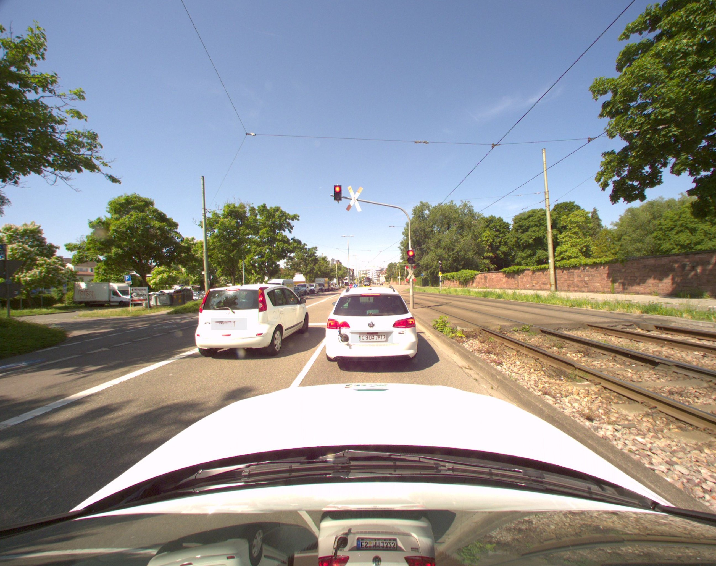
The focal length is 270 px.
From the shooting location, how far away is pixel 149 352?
6.49 metres

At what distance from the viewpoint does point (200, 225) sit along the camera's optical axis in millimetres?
24310

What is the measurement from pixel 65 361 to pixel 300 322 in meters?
5.27

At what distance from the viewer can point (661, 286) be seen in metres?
13.3

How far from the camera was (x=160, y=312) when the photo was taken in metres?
20.6

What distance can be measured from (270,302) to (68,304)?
170 ft

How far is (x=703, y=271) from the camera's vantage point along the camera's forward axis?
11556mm

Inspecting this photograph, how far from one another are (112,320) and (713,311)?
2729 cm

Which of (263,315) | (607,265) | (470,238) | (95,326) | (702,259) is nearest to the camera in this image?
(263,315)

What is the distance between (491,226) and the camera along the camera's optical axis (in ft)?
258

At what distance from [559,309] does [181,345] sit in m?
13.6

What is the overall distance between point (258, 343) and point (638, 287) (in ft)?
62.8

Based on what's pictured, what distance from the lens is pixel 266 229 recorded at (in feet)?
106

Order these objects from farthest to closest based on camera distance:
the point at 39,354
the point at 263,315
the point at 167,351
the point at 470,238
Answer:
1. the point at 470,238
2. the point at 39,354
3. the point at 167,351
4. the point at 263,315

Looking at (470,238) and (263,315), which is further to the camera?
(470,238)

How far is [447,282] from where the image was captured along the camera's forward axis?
48.7m

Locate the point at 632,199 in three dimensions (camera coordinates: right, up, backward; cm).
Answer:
(1317, 393, -1311)

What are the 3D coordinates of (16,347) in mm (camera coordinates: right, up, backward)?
(-9868, -1862, -7627)

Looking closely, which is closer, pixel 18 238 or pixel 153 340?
pixel 153 340

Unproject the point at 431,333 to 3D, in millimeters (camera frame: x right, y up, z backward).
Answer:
(1975, -1477, -7760)

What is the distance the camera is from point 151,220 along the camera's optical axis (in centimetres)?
2263

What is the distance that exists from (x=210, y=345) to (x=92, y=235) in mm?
24538

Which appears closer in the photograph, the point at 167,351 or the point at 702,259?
the point at 167,351
